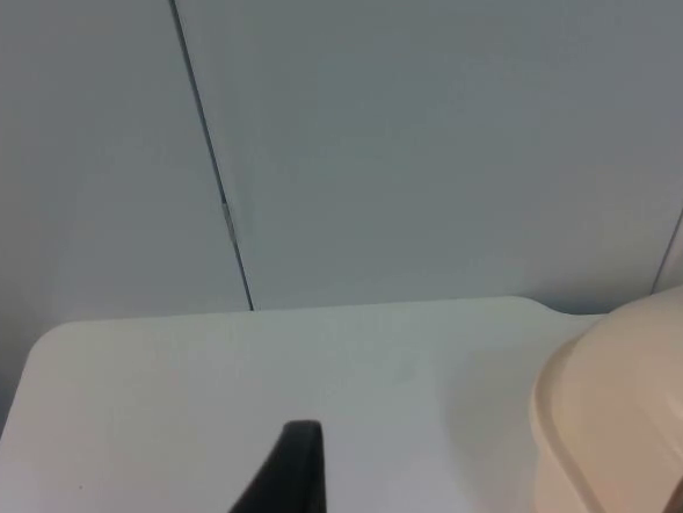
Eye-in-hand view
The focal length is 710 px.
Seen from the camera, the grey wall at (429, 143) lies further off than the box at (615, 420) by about 17cm.
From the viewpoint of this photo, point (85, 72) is 51cm away.
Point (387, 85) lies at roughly 53cm from the camera.
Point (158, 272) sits 67cm from the camera.
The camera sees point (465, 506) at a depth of 56cm.
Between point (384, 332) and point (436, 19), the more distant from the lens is point (384, 332).
